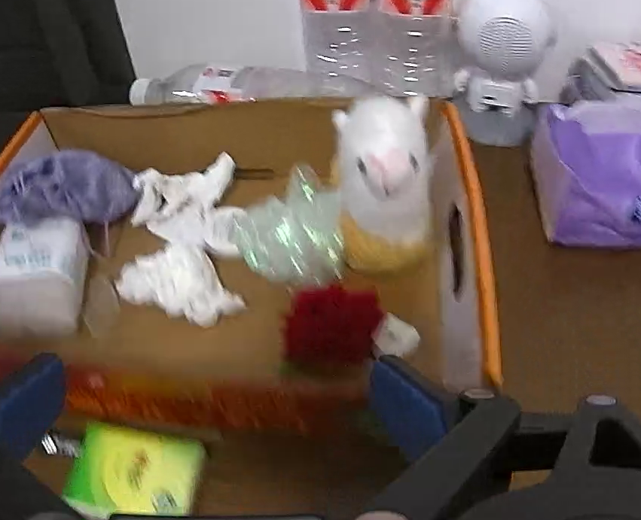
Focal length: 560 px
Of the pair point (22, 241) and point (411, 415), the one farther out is point (22, 241).
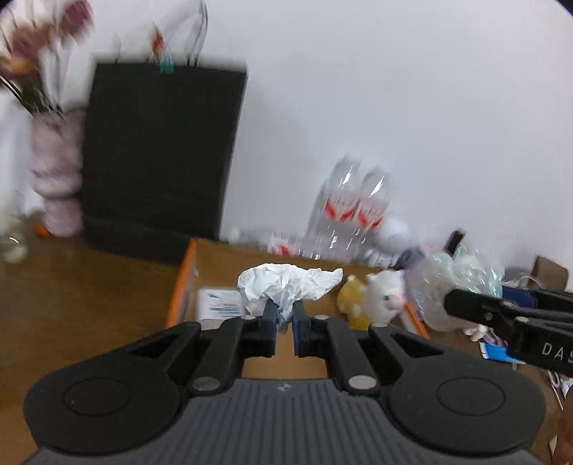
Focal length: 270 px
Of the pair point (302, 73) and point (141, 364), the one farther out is point (302, 73).
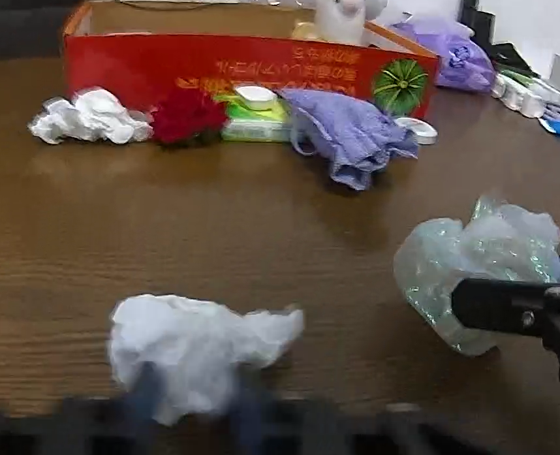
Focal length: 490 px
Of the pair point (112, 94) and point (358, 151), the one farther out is point (112, 94).
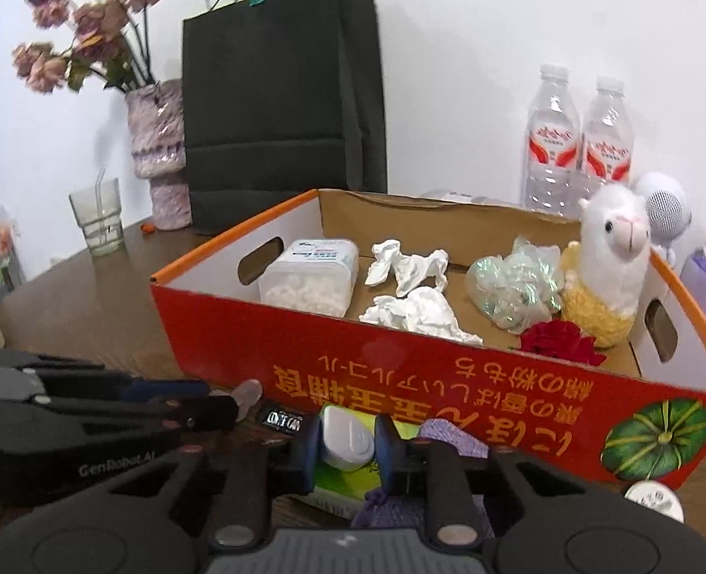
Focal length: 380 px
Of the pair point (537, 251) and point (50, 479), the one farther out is point (537, 251).
